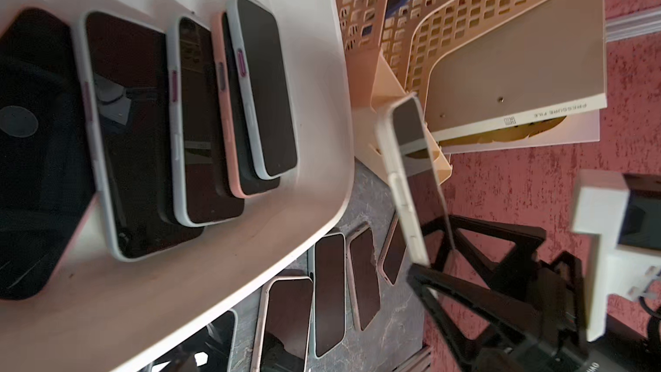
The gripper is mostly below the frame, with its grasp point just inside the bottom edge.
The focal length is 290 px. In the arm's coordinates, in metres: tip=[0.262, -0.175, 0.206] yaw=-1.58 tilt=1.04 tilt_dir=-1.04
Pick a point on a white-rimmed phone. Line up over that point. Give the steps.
White-rimmed phone: pixel (206, 203)
Going straight down, the gripper lands at: (114, 276)
Error right in the image ≈ 0.058 m
Error up in the image ≈ 0.046 m
Image right, in the arm's axes = (cos(yaw), sin(yaw)) = (cos(-1.58), sin(-1.58)) = (-0.009, -1.000)
Image up, in the arm's axes = (-sin(yaw), cos(yaw)) = (1.000, -0.009)
Move = error right × image right + error up × image up = 0.058 × (-0.009, -1.000) + 0.046 × (1.000, -0.009) = (0.045, -0.058) m
New position = tip + move = (0.262, -0.175) + (0.045, -0.058) = (0.307, -0.233) m
Length of the move = √(0.045² + (-0.058)²) = 0.073 m
Lined up already (within 0.02 m)? 0.073 ≥ 0.02, so no
